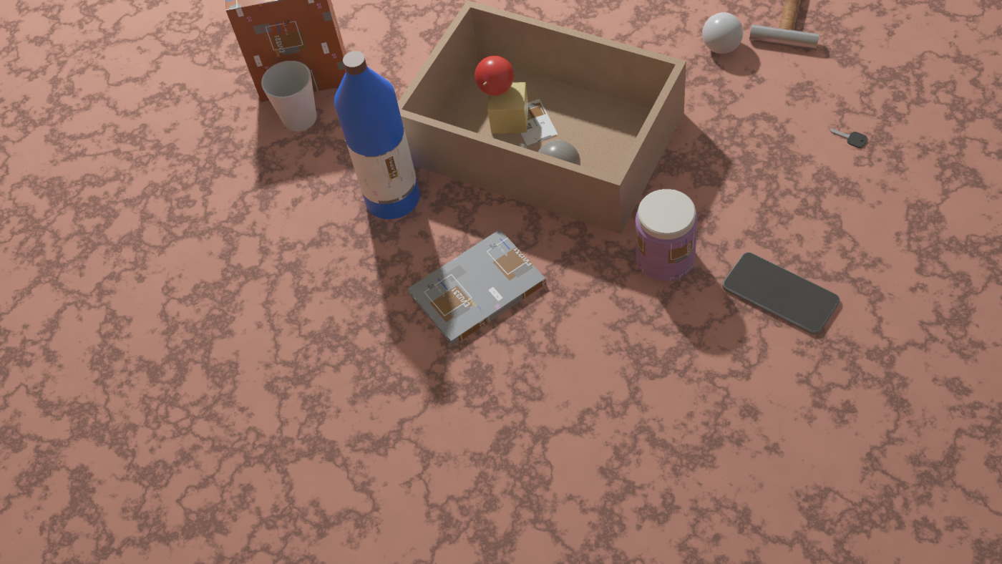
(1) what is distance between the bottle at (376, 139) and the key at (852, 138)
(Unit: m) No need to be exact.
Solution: Just about 0.7 meters.
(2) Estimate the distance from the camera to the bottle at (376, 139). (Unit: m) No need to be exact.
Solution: 1.7 meters, roughly.
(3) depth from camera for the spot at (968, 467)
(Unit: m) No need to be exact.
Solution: Depth: 1.6 meters.
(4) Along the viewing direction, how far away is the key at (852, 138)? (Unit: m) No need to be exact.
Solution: Depth: 1.9 meters.
